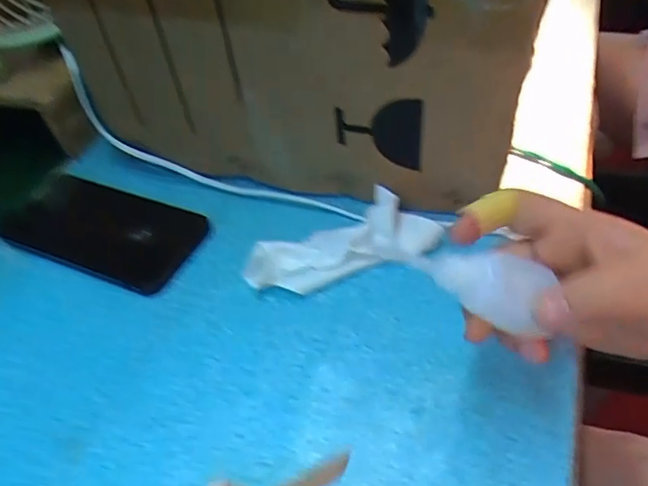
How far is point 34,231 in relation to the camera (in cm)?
54.8

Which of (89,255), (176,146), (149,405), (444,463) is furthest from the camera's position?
(89,255)

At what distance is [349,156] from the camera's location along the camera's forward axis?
0.37 meters

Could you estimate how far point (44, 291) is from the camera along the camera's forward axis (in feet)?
1.23

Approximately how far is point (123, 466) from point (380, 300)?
0.568 ft

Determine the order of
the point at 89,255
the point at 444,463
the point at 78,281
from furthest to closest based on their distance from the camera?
the point at 89,255, the point at 78,281, the point at 444,463

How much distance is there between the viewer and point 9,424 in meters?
0.31

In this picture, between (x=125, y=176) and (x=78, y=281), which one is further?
(x=125, y=176)

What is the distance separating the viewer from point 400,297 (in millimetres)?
336

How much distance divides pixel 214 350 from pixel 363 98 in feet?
0.59

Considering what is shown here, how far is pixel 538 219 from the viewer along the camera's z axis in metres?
0.25

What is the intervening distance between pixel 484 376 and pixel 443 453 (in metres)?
0.05

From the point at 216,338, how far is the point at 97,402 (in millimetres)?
75

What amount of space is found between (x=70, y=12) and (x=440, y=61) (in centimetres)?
25.6

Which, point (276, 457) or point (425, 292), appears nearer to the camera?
point (276, 457)

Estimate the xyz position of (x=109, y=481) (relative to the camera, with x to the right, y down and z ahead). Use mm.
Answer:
(-112, 124, 278)

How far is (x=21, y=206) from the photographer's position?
539 millimetres

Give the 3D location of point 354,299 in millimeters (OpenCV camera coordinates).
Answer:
(20, 36, 336)

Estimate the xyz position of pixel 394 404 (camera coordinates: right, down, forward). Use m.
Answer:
(0.039, 0.089, 0.288)

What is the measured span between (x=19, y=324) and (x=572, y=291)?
0.34 m

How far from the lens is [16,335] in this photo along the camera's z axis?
0.35m

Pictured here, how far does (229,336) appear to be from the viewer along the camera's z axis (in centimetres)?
33.3

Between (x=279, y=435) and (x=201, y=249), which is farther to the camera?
(x=201, y=249)
